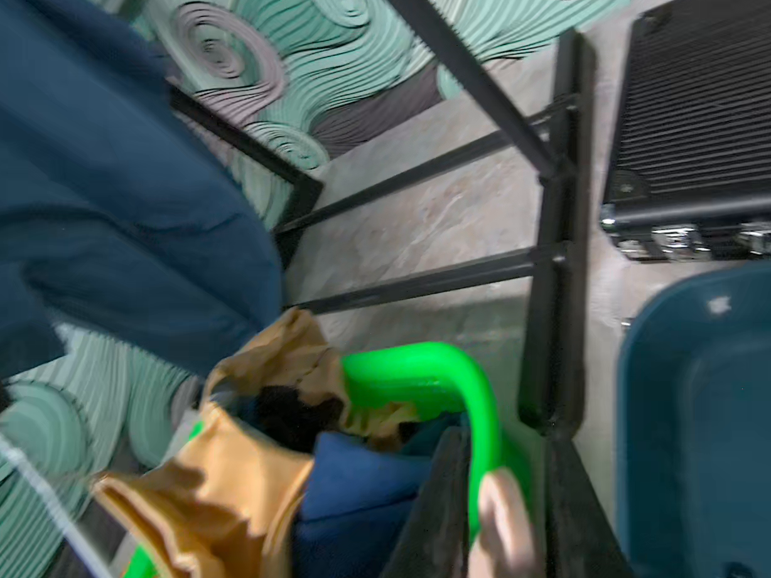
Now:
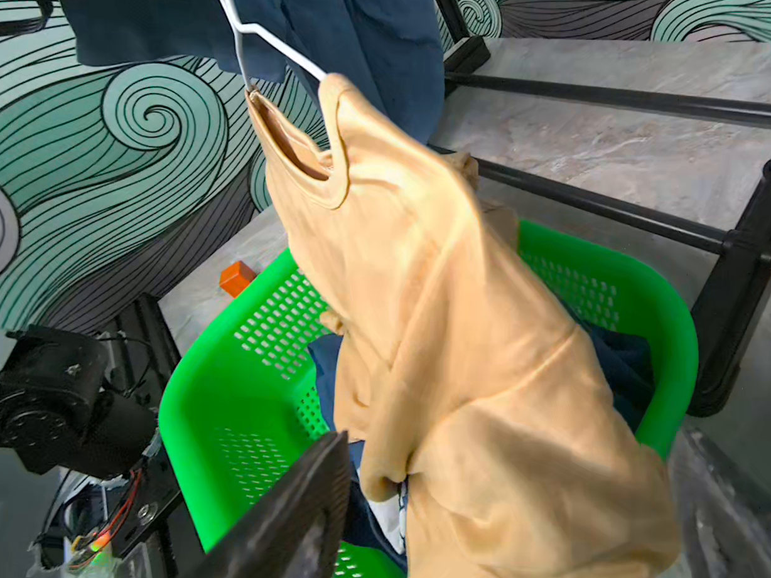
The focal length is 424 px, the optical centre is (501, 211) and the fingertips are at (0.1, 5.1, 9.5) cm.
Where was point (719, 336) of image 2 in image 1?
[548, 355]
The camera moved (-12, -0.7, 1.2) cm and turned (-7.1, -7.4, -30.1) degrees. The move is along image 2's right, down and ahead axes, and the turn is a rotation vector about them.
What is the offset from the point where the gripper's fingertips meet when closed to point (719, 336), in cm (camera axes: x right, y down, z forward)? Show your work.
In image 1: (548, 355)
Lens distortion: small
Corrected for the turn = (548, 355) rotated by (7.1, 7.4, 30.1) degrees = (535, 320)
Parallax in x = 535 - 719 = -184 px
Pixels from centre = 535 - 501 = 34 px
Depth = (focal length * move right - pixels from centre * move ahead) / parallax = (424 * (-12) - 34 * 1.2) / (-184) = (-5088 - 40.8) / (-184) = -5128.8 / (-184) = 27.9 cm
Right of the camera ~ 14.3 cm
Down from the camera ~ 7.7 cm
From the fingertips = (right, down, depth) - fingertips = (14.3, 7.7, 27.9) - (0.1, 5.1, 9.5) = (14.2, 2.6, 18.4) cm
If I closed now, would that point be between the fingertips? no
